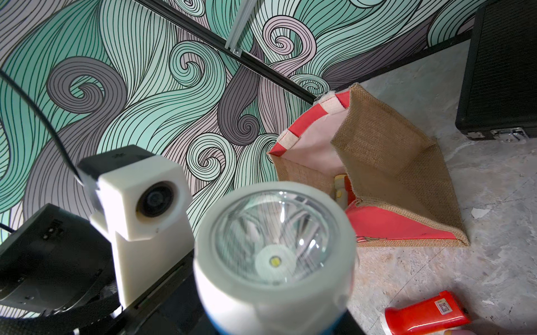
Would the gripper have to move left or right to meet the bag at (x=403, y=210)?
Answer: right
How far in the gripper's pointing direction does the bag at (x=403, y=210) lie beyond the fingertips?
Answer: 12.2 cm
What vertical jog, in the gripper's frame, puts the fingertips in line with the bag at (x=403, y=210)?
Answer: 6.0 cm down
